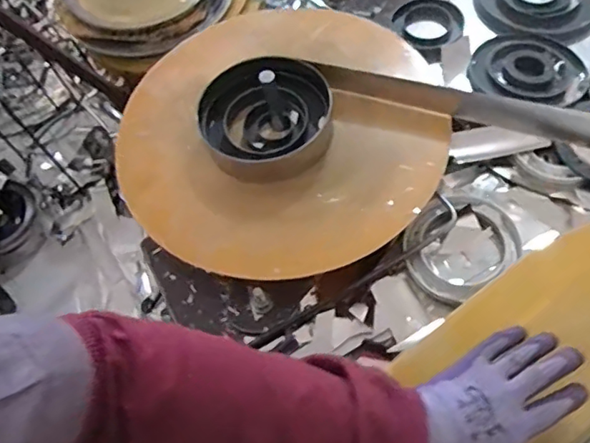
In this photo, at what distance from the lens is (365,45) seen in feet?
2.402

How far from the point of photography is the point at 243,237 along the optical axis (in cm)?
60.2

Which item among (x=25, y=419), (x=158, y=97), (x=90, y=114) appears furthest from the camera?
(x=90, y=114)

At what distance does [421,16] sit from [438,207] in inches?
12.44

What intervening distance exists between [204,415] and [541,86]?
23.11 inches

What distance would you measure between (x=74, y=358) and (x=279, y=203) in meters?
0.320

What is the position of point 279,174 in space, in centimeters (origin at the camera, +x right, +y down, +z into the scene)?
(-1.6, -5.4, 62.3)

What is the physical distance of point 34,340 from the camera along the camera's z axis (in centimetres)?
31.5

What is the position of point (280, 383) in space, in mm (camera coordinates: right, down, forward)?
(-8, 104, 360)

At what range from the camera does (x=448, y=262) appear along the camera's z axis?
23.86 inches

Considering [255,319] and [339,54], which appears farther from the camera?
[339,54]

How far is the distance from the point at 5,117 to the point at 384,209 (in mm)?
1573

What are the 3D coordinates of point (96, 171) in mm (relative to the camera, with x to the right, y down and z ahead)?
(-562, -147, 1626)

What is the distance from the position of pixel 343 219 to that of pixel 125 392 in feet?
1.020

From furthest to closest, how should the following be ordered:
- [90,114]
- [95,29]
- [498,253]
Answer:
[90,114], [95,29], [498,253]

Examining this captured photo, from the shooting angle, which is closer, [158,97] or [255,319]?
[255,319]

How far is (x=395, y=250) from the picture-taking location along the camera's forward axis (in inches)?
23.92

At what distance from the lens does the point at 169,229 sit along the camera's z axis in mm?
618

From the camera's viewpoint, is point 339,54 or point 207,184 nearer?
point 207,184

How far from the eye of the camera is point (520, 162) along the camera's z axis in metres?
0.650

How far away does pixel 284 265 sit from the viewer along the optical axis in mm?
576

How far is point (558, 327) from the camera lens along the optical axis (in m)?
0.493

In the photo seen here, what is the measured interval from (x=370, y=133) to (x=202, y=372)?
1.251 ft
